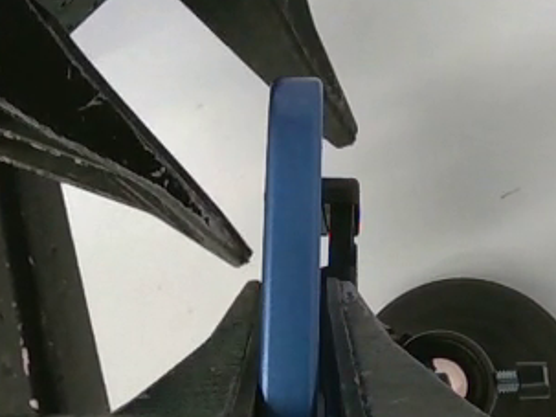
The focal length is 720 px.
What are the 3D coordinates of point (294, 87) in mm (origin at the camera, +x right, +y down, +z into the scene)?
(3, -18, 109)

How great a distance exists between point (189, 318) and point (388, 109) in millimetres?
155

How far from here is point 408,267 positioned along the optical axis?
0.361 metres

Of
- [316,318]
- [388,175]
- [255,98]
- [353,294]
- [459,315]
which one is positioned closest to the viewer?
[316,318]

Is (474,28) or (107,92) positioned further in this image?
(474,28)

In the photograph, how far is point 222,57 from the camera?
1.392ft

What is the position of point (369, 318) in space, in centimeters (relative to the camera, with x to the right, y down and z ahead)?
(1.5, 1.8, 11.6)

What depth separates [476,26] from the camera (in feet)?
1.267

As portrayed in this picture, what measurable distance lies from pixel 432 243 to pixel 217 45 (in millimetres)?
174

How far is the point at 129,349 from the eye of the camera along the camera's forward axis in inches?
15.43

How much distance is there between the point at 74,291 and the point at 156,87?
0.128 metres

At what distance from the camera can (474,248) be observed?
0.354 metres

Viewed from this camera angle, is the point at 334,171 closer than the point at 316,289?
No

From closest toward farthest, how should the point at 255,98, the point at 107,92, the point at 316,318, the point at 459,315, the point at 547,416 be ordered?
1. the point at 316,318
2. the point at 107,92
3. the point at 547,416
4. the point at 459,315
5. the point at 255,98

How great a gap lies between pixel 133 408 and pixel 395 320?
281 millimetres

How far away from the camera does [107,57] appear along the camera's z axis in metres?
0.447

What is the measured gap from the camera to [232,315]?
12.0cm

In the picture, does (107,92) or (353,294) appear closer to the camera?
(353,294)

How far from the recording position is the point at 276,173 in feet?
0.335

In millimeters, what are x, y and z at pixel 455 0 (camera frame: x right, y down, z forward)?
(99, -115, 393)

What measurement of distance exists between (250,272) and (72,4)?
0.693ft

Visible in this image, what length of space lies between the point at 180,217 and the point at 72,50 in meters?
0.051

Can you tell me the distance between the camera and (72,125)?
0.151 meters
